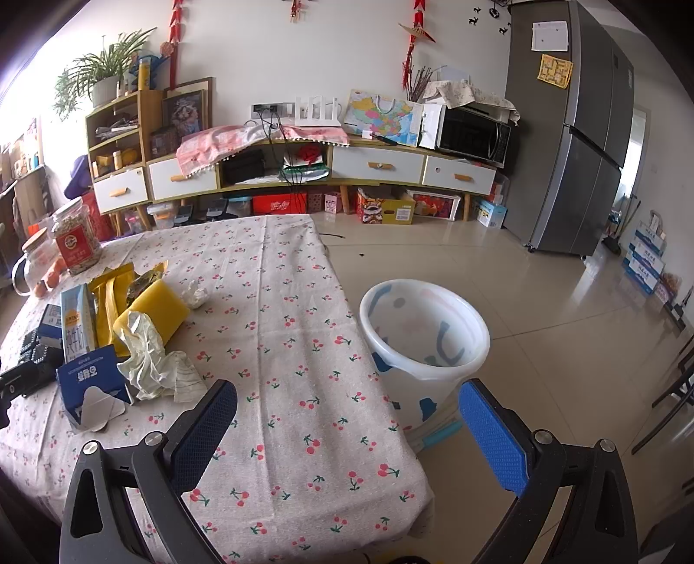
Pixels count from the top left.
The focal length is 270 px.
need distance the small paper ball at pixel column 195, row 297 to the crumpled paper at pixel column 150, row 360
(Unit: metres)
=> 0.133 m
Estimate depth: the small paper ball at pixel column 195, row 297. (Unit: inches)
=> 12.1 in
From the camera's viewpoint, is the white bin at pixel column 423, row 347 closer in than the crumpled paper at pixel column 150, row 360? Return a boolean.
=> False
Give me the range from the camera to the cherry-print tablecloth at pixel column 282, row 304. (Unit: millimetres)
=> 331 mm
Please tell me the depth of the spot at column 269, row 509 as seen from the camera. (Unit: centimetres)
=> 15.0 cm
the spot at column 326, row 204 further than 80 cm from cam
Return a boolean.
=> True
